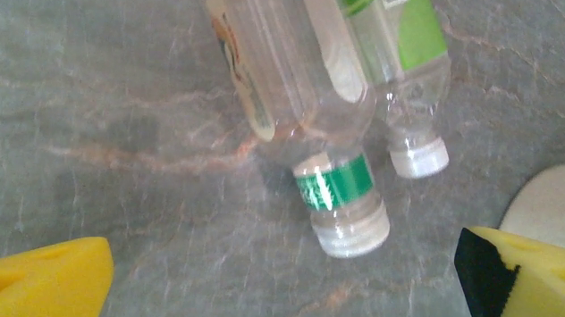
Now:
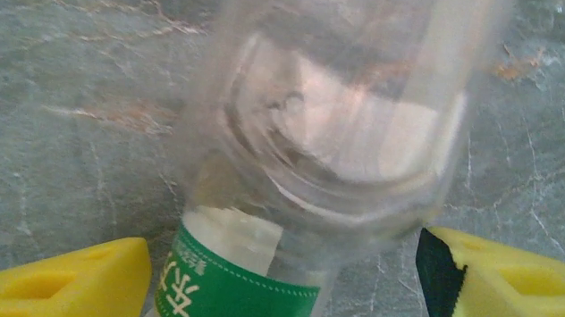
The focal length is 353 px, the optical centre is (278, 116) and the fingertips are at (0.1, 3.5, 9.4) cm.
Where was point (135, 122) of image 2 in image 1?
[103, 161]
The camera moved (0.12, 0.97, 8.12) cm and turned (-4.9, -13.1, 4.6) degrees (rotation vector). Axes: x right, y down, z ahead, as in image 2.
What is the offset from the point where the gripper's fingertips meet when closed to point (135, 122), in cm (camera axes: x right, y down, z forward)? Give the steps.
Match in image 1: (103, 161)
Lens distortion: small
With the camera's turn undone = (103, 161) rotated by (4.9, 13.1, -4.6) degrees = (198, 138)
Shift in x = 198 - 135 = 63 px
Pixels from centre = 198 - 278 = -80 px
Depth = (focal length * move right - pixels from centre * move ahead) / shift = (353 * 0.12 - (-80) * 8.12) / 63 = (42.36 - (-649.6)) / 63 = 691.96 / 63 = 11.0 cm
Right of the camera = (x - centre x) * depth / focal length = (135 - 278) * 11.0 / 353 = -4.5 cm
Down from the camera = (y - centre y) * depth / focal length = (122 - 116) * 11.0 / 353 = 0.2 cm
Offset = (right, down, depth) - fingertips = (-4.5, 0.2, 11.0) - (0.1, 3.5, 9.4) = (-4.6, -3.3, 1.6) cm
Between the fingers? no
